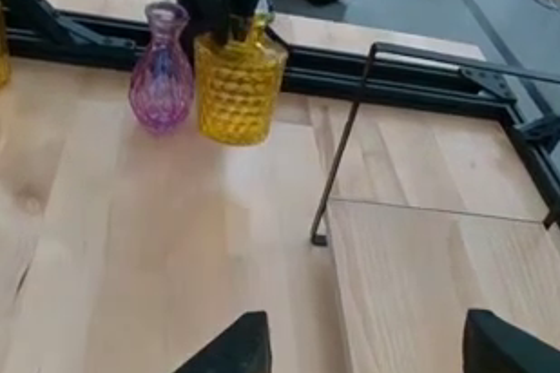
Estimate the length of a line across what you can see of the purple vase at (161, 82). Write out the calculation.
Real span ≈ 11.5 cm
Endpoints: (161, 2), (161, 133)
Span in the image = 133 - 2 = 131 px
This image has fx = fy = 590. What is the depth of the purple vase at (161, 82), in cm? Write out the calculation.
Depth = focal length · real span / span in the image = 590 · 11.5 / 131 = 51.8 cm
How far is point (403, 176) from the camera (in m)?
0.595
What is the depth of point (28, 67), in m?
0.590
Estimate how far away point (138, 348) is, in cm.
39.3
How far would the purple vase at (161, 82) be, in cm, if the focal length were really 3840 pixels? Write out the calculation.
Depth = focal length · real span / span in the image = 3840 · 11.5 / 131 = 337.1 cm
